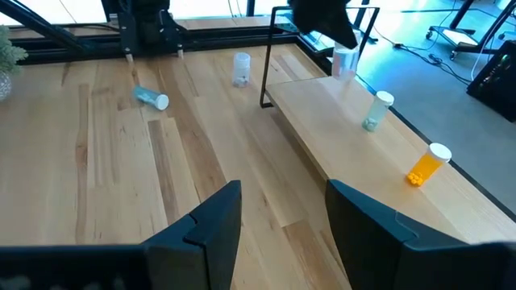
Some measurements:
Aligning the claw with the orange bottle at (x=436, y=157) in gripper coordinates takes 20cm right and 7cm down.
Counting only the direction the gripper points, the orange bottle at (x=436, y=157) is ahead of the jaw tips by 19cm.
